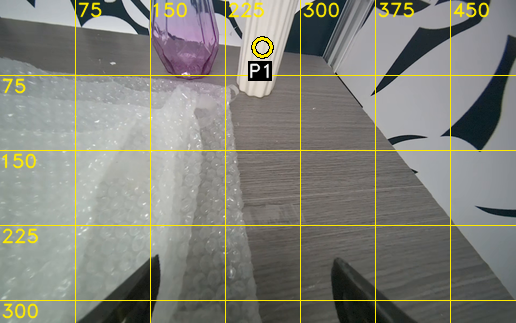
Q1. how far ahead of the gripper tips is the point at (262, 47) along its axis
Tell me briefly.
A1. Around 7.7 in to go.

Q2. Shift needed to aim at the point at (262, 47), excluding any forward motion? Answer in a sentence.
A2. Adjust 0.6 in to the right and 4.2 in up.

